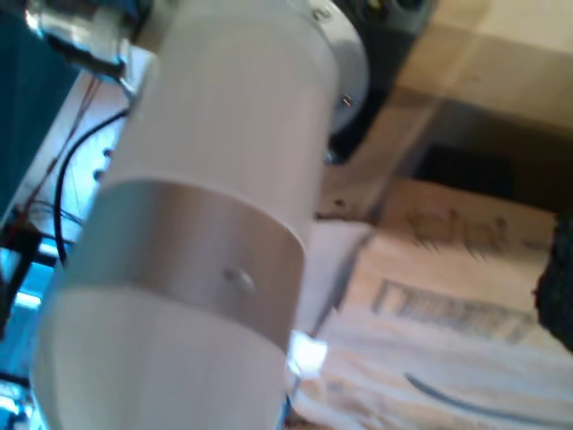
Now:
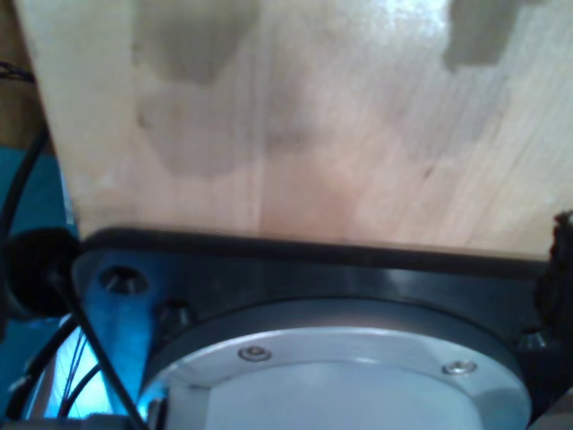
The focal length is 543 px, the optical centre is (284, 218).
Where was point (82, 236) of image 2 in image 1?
out of view
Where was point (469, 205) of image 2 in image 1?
out of view
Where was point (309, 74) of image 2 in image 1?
out of view
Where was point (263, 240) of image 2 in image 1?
out of view
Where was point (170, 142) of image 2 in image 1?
out of view
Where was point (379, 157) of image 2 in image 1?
out of view
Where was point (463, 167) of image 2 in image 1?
out of view
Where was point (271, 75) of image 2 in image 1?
out of view
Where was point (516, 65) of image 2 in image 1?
out of view
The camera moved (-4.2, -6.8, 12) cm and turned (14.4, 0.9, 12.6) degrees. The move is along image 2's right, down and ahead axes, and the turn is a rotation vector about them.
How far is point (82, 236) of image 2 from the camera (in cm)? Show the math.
Match in image 1: out of view, so can't triangulate
Depth ≈ 13.6 cm
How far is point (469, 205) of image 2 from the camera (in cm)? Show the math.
Match in image 1: out of view, so can't triangulate
Depth ≈ 12.4 cm
